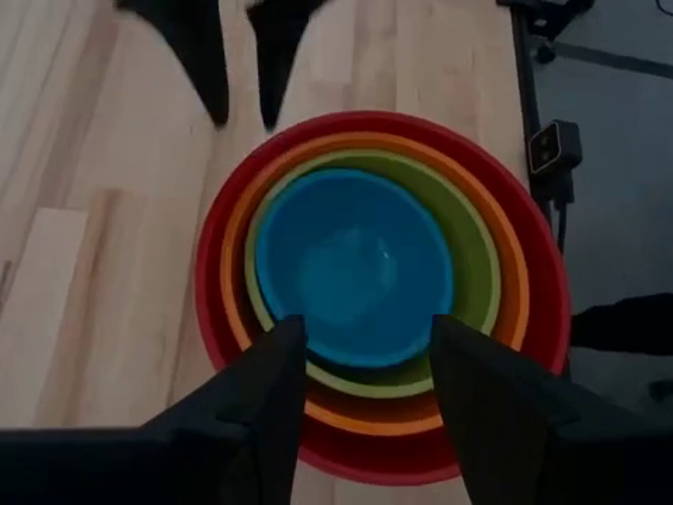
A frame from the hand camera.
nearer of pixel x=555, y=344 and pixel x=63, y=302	pixel x=555, y=344
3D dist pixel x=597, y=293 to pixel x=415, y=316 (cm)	132.0
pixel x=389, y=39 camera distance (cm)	52.1
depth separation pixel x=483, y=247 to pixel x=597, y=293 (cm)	107.5
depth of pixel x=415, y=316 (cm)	34.6
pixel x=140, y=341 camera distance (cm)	36.6
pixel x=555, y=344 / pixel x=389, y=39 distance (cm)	38.1
